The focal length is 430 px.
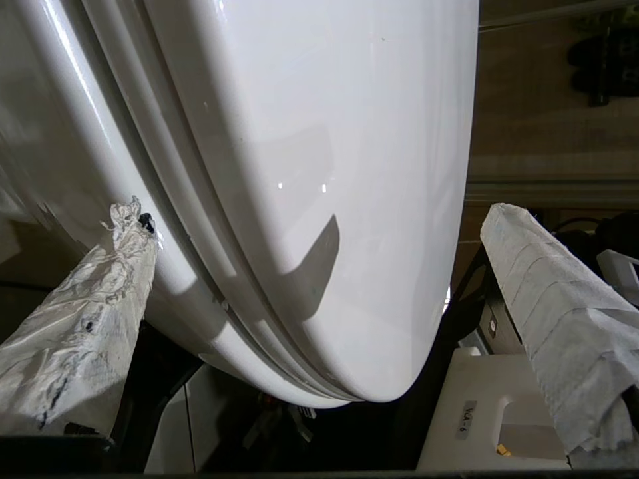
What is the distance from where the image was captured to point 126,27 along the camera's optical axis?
102 mm

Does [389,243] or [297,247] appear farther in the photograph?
[389,243]

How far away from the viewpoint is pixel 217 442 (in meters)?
0.440

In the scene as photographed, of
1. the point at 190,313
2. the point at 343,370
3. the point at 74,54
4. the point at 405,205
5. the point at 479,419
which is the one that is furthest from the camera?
the point at 479,419

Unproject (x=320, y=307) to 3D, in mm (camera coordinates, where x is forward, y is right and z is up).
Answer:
(169, 0, -26)

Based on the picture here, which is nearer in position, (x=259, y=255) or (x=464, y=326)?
(x=259, y=255)

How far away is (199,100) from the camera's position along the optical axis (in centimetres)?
11.5

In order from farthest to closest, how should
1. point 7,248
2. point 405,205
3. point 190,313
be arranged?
1. point 7,248
2. point 405,205
3. point 190,313

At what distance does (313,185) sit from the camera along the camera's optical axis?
0.504ft

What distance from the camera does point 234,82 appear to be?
0.377ft

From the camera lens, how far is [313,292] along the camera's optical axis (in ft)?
0.530

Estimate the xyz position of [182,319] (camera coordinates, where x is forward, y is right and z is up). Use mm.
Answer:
(168, -55, -32)

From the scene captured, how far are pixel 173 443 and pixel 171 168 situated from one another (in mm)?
341

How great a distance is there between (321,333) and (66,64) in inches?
4.96

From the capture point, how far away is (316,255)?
160 mm

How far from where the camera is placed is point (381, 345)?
0.235m

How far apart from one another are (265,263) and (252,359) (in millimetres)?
60

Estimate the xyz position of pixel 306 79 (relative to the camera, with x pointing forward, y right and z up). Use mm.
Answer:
(144, -5, 53)

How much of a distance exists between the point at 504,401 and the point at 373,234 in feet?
0.833

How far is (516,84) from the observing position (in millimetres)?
1569

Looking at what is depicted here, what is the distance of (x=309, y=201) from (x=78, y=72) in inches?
3.13

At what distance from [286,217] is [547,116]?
1.660 metres

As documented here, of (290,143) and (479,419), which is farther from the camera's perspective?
(479,419)
